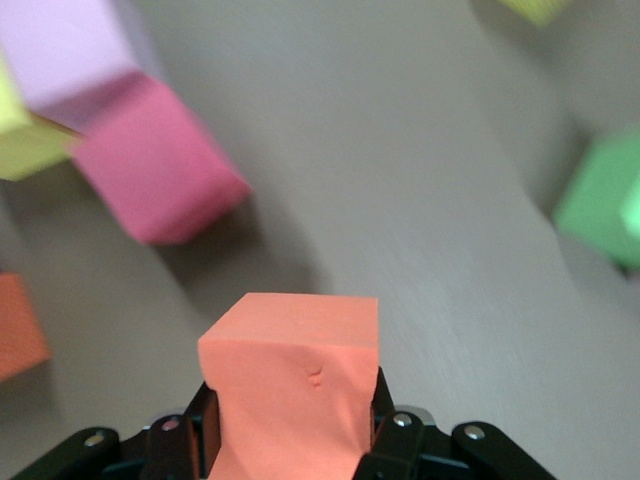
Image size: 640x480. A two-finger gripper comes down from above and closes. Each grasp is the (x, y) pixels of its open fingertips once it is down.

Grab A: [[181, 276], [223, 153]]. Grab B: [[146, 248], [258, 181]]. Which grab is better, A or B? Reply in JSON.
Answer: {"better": "B", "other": "finger_hits_object"}

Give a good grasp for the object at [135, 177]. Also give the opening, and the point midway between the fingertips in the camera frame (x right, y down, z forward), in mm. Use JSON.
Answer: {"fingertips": [[110, 212], [213, 101]], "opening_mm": 85, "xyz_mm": [-91, -48, 217]}

